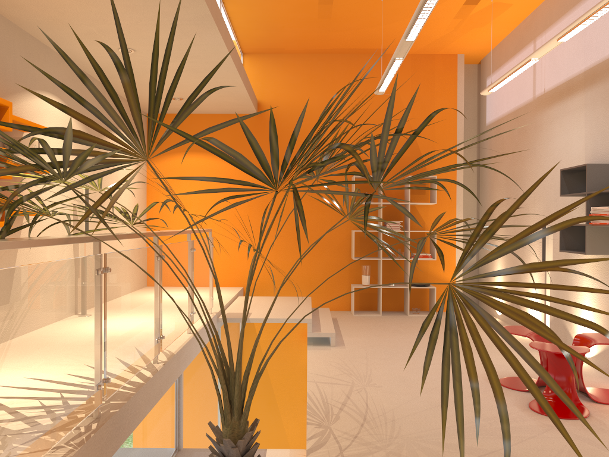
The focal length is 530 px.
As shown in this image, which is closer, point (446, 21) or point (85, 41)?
point (85, 41)

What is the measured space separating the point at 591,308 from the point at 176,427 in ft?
10.9

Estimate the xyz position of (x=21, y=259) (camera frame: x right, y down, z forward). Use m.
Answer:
(-2.40, 0.26, 4.47)

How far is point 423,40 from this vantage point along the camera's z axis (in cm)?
731

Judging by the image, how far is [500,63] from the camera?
734 centimetres

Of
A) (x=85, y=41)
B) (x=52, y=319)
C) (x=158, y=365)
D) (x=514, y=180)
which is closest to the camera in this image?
(x=52, y=319)

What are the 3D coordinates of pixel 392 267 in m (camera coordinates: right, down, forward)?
(1.33, 0.58, 7.92)

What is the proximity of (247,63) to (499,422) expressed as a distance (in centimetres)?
617

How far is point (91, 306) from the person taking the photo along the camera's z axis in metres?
2.45

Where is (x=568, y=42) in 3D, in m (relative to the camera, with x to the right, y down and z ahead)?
(2.71, -1.91, 5.42)

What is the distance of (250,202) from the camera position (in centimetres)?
792

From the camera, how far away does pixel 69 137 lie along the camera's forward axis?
171 cm

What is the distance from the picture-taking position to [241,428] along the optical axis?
2580 mm

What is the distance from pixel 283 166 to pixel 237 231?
6.17 meters

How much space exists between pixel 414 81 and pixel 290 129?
1.99 m

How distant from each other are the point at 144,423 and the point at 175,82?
2224 mm

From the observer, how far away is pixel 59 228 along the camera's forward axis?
5166mm

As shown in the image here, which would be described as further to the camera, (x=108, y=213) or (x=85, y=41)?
(x=85, y=41)

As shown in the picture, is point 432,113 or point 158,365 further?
point 158,365

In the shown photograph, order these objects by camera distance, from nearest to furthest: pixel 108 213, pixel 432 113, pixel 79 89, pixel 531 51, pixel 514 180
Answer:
pixel 432 113
pixel 108 213
pixel 79 89
pixel 531 51
pixel 514 180

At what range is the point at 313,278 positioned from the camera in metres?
7.92

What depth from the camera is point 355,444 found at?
315cm

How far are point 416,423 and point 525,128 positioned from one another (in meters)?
4.39
